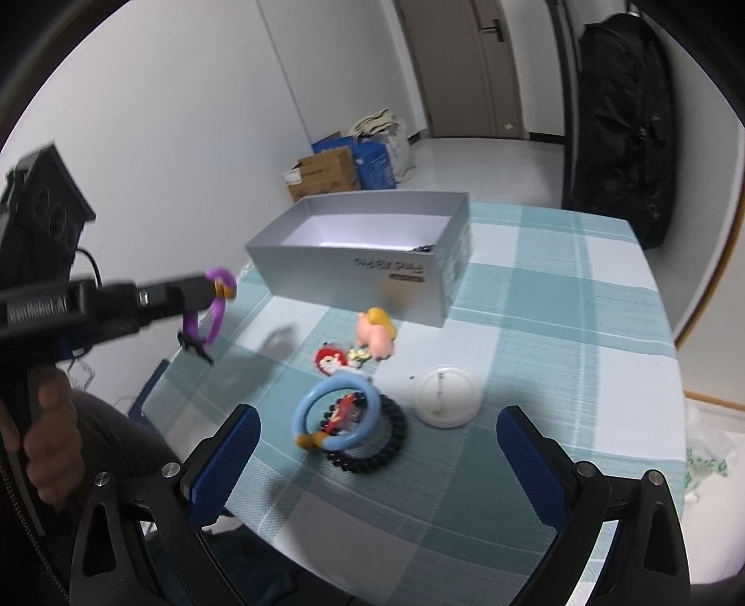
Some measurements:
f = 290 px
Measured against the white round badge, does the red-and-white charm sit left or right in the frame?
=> left
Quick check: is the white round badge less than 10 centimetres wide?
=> yes
